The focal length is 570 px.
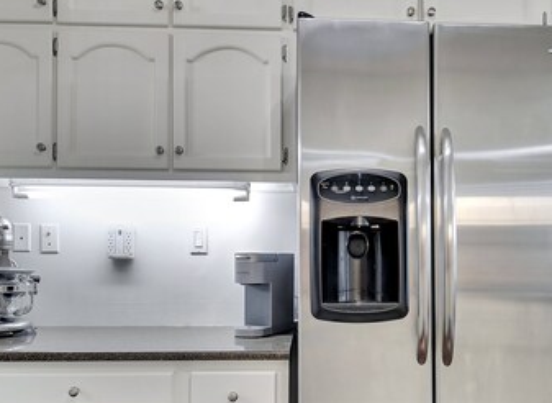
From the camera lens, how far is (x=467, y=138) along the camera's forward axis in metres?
1.62

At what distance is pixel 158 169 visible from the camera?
2173 mm

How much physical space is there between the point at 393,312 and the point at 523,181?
1.75ft

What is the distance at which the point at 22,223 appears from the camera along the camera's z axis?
97.6 inches

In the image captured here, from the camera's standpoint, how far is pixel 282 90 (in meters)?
2.16

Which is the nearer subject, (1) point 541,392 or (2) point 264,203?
(1) point 541,392

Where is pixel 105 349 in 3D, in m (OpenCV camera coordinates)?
(-0.54, 0.48, 1.85)

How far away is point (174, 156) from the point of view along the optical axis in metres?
2.17

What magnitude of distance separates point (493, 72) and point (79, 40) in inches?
57.9

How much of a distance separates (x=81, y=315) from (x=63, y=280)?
0.53 feet

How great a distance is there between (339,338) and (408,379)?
23 centimetres

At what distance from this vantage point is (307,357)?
1600 millimetres

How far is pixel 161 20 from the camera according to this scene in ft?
7.23

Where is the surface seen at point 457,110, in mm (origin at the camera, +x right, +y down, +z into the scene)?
(531, -263, 1638)

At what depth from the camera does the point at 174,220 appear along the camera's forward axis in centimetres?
246

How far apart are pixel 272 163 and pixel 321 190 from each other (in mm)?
533

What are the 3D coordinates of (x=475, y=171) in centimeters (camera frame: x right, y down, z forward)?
(58, -9, 161)

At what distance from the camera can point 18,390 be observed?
182 cm

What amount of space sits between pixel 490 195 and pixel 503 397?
0.59m

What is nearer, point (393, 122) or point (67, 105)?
point (393, 122)

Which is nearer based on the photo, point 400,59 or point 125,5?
point 400,59
